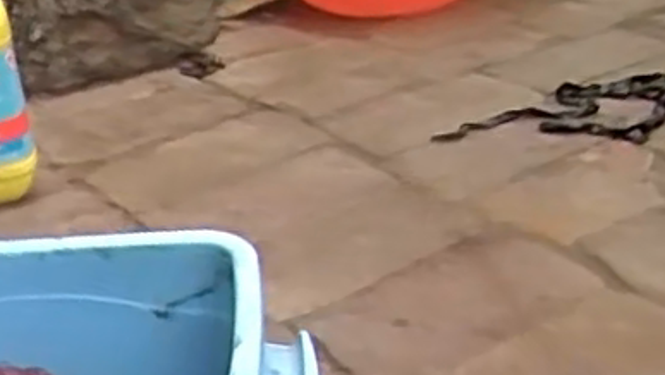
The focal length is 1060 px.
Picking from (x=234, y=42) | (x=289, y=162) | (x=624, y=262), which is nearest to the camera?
(x=624, y=262)

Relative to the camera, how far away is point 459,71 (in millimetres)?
1168

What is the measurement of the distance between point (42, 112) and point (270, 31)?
357 millimetres

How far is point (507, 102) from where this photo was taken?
3.565ft

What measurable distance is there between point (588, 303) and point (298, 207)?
0.274 meters

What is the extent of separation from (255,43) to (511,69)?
13.96 inches

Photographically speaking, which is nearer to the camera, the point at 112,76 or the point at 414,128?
the point at 414,128

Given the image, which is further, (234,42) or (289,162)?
(234,42)

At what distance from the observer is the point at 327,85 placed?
3.948ft

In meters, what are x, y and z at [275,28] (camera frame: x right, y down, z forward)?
(-0.075, -0.210, 1.399)

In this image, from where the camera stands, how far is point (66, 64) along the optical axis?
46.58 inches

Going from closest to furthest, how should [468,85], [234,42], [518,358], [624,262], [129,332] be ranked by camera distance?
[129,332]
[518,358]
[624,262]
[468,85]
[234,42]

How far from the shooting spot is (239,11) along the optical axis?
1452 millimetres

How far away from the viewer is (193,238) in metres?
0.579

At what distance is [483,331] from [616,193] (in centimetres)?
23.8

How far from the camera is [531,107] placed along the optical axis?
106.9 centimetres

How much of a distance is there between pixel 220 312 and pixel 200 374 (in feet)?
0.133

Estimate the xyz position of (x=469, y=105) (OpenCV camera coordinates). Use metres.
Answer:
(0.141, -0.084, 1.095)

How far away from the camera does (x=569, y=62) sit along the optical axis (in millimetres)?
1169

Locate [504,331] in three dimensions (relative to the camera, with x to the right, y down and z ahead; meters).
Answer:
(0.122, 0.102, 0.764)

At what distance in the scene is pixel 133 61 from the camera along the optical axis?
1230 mm

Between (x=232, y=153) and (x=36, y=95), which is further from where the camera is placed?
(x=36, y=95)

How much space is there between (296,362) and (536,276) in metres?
0.327
